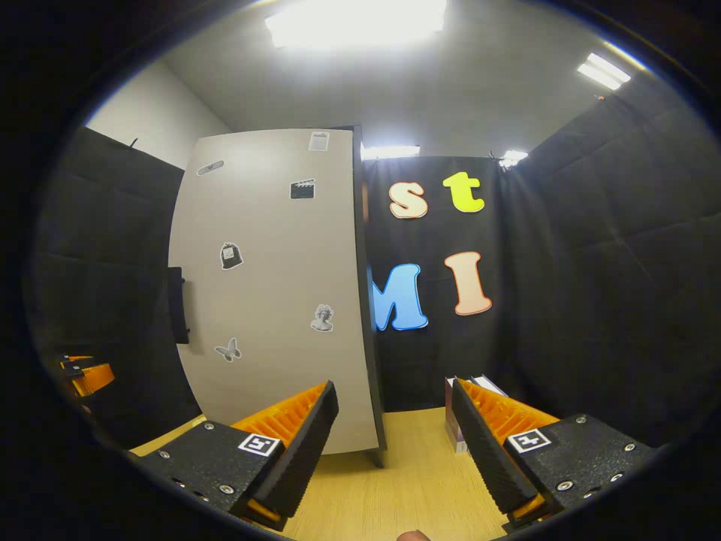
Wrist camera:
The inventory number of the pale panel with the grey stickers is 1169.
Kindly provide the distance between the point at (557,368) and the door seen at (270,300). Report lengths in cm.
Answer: 94.6
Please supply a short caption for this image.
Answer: Gripper facing a sticker-decorated panel
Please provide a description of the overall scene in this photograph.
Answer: A gripper with black and orange fingers faces a large pale panel decorated with small grey stickers, including a butterfly and a clapperboard. Black fabric hangs around the area, with colourful letters attached to it behind the panel. The surface below is light yellow wood, and bright lights shine from the ceiling.
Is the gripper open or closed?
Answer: It is open.
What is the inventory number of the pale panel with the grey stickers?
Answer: 1169
